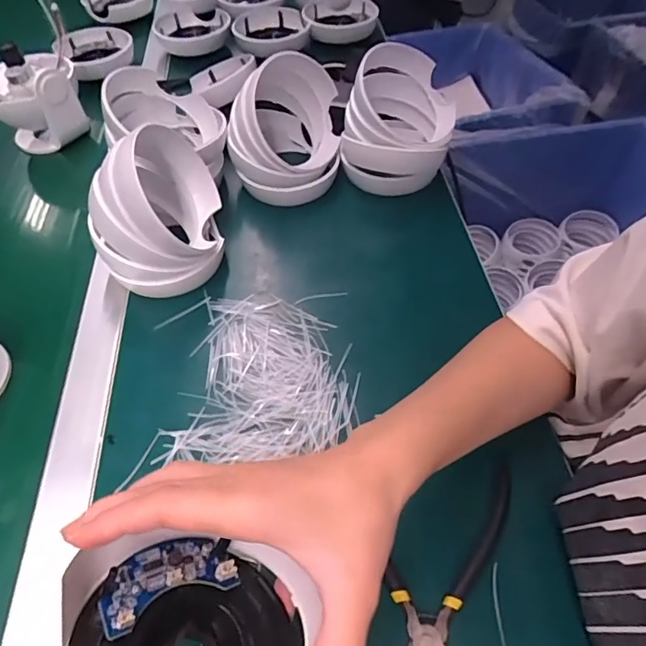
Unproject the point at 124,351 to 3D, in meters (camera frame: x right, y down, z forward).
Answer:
(-0.178, 0.026, 0.444)

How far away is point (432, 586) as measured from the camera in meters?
0.311

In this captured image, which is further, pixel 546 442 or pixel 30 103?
pixel 30 103

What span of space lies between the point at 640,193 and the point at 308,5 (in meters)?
0.776

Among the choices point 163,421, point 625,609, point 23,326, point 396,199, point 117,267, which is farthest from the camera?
point 23,326

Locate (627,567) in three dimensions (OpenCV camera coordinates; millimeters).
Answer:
(157, 126, 255)

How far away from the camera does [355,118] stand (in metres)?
0.511

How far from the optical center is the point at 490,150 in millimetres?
936

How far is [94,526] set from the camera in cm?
19.6

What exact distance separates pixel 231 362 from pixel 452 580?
0.765 ft

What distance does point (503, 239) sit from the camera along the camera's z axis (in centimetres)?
106.5

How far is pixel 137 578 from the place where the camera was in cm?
23.3

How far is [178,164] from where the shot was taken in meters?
0.478

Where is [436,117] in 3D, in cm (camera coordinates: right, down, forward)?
(12.9, -23.4, 56.4)

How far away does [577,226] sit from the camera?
1.092 m

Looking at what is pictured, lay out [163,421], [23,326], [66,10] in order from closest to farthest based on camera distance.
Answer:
[163,421] → [23,326] → [66,10]

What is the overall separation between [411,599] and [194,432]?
19.5 cm

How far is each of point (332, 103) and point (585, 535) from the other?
0.498m

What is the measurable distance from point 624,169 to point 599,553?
0.985m

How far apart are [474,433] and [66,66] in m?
0.656

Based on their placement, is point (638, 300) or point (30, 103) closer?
point (638, 300)

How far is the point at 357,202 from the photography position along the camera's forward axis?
0.558 m

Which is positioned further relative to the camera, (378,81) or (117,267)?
(378,81)
